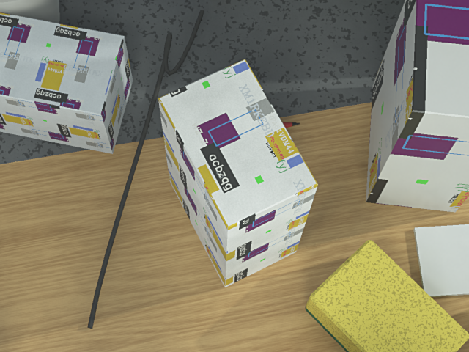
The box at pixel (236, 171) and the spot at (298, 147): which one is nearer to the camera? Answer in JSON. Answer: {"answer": "box at pixel (236, 171)"}
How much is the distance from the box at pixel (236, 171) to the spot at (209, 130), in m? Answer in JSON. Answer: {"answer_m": 0.031}
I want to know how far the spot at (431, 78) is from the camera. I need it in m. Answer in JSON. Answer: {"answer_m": 0.528}
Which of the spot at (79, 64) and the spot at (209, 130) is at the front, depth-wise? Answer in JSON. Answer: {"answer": "spot at (209, 130)"}
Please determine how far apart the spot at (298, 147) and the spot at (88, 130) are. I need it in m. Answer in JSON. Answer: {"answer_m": 0.168}
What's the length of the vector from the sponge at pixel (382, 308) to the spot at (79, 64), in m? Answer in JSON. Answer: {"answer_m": 0.281}
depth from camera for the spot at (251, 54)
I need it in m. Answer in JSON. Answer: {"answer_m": 0.724}
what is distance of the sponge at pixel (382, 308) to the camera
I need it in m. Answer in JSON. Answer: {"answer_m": 0.610}
